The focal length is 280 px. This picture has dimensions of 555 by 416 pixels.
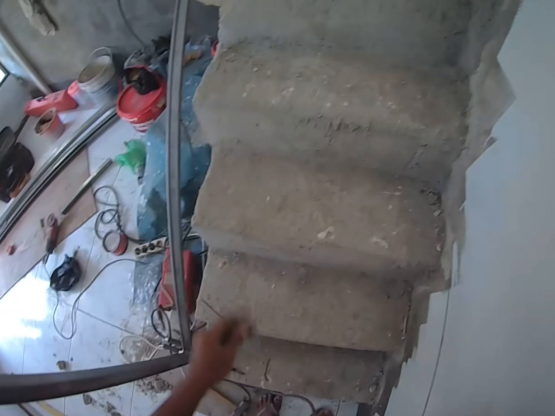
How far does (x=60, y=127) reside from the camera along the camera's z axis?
6.046 feet

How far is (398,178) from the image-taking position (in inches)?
31.18

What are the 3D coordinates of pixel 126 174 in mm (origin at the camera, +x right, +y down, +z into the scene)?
(-931, -211, 1540)

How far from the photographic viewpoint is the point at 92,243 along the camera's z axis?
1.407 m

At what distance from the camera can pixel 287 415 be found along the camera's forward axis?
1.013m

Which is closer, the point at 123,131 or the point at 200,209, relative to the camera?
the point at 200,209

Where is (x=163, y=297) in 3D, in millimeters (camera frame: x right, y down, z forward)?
(-477, 380, 1061)

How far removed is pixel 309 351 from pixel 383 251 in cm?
54.9

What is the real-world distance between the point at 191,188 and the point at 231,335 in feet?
2.941

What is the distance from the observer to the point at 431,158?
672 millimetres

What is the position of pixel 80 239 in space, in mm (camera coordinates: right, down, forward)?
(-1213, 194, 1402)

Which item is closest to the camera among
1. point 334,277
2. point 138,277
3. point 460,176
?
point 460,176

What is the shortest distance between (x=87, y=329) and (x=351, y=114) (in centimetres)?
164.0

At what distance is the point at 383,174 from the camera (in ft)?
2.623

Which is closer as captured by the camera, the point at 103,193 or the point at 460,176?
the point at 460,176

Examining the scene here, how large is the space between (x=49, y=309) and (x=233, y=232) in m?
1.518

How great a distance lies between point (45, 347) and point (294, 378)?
1.605 metres

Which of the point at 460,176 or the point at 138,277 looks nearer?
the point at 460,176

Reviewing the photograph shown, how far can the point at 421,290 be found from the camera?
2.500ft

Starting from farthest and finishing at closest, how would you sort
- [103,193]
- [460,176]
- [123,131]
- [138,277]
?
[123,131]
[103,193]
[138,277]
[460,176]

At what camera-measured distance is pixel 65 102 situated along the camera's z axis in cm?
183.5

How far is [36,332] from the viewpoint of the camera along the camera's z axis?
119.7cm

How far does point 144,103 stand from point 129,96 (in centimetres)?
16.0
